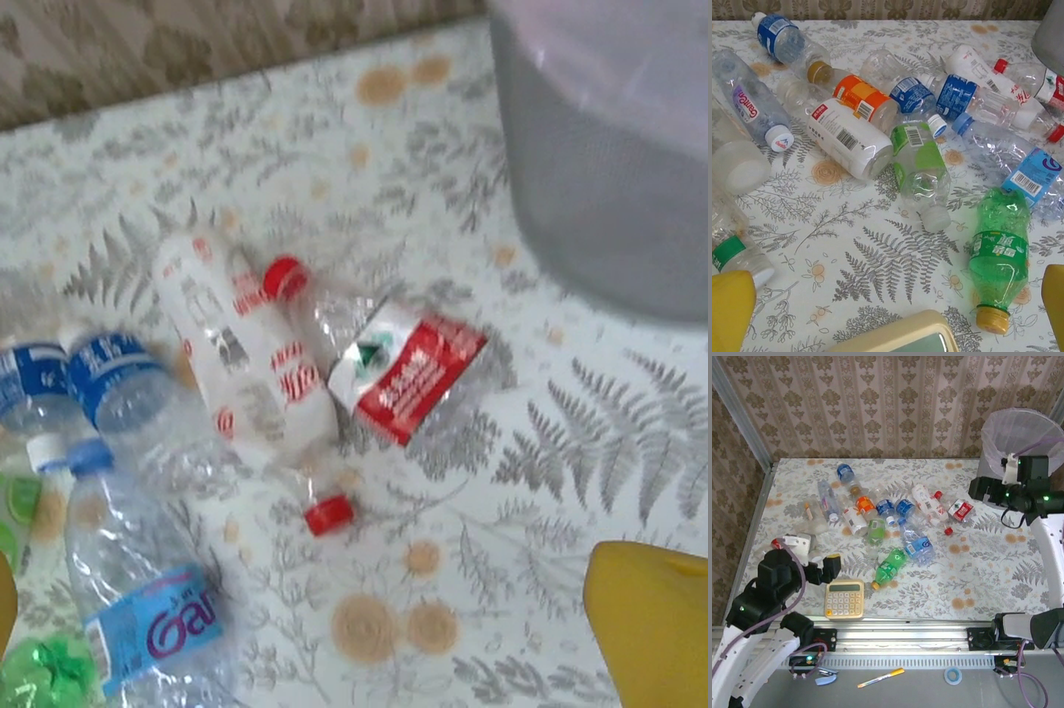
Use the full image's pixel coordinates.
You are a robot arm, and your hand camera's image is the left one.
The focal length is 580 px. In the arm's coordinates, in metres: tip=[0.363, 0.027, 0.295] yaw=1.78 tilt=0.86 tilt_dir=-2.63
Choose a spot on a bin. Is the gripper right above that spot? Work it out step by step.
Bin: at (645, 222)
Spot straight below the gripper: (453, 570)
Error right in the image ≈ 0.112 m
Error up in the image ≈ 0.145 m
Image right, in the arm's axes = (cos(yaw), sin(yaw)) = (cos(1.78), sin(1.78)) = (-0.208, 0.978)
Image up, in the arm's axes = (-sin(yaw), cos(yaw)) = (-0.978, -0.208)
Move = error right × image right + error up × image up = 0.112 × (-0.208, 0.978) + 0.145 × (-0.978, -0.208) = (-0.165, 0.079) m
New position = tip + move = (0.363, 0.027) + (-0.165, 0.079) = (0.198, 0.106) m
Length of the move = √((-0.165)² + 0.079²) = 0.183 m
Lined up (within 0.02 m)? 0.183 ≥ 0.02, so no
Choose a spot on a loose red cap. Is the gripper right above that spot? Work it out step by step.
Loose red cap: at (331, 512)
Spot straight below the gripper: (453, 570)
Error right in the image ≈ -0.066 m
Error up in the image ≈ 0.035 m
Image right, in the arm's axes = (cos(yaw), sin(yaw)) = (cos(1.78), sin(1.78)) = (-0.208, 0.978)
Image up, in the arm's axes = (-sin(yaw), cos(yaw)) = (-0.978, -0.208)
Move = error right × image right + error up × image up = -0.066 × (-0.208, 0.978) + 0.035 × (-0.978, -0.208) = (-0.021, -0.072) m
New position = tip + move = (0.363, 0.027) + (-0.021, -0.072) = (0.342, -0.045) m
Length of the move = √((-0.021)² + (-0.072)²) = 0.075 m
Lined up (within 0.02 m)? 0.075 ≥ 0.02, so no
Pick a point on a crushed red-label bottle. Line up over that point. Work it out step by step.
Crushed red-label bottle: at (406, 368)
Spot straight below the gripper: (453, 570)
Error right in the image ≈ -0.011 m
Error up in the image ≈ 0.116 m
Image right, in the arm's axes = (cos(yaw), sin(yaw)) = (cos(1.78), sin(1.78)) = (-0.208, 0.978)
Image up, in the arm's axes = (-sin(yaw), cos(yaw)) = (-0.978, -0.208)
Move = error right × image right + error up × image up = -0.011 × (-0.208, 0.978) + 0.116 × (-0.978, -0.208) = (-0.111, -0.035) m
New position = tip + move = (0.363, 0.027) + (-0.111, -0.035) = (0.252, -0.008) m
Length of the move = √((-0.111)² + (-0.035)²) = 0.116 m
Lined up already (within 0.02 m)? 0.116 ≥ 0.02, so no
